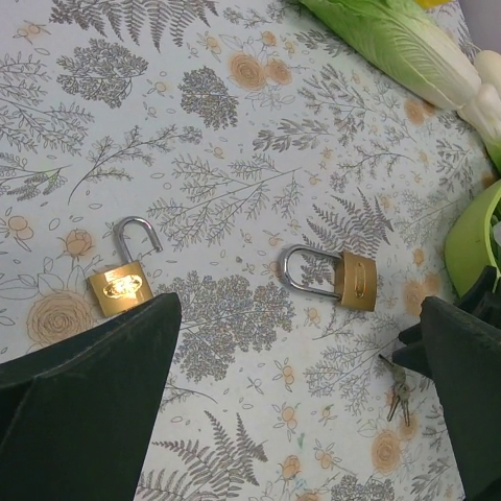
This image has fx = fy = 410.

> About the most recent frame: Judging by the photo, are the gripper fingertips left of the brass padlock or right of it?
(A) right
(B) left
(B)
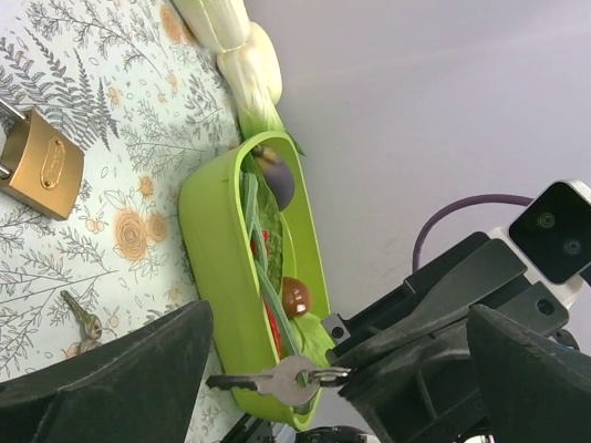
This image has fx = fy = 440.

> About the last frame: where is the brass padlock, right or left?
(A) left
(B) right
(A)
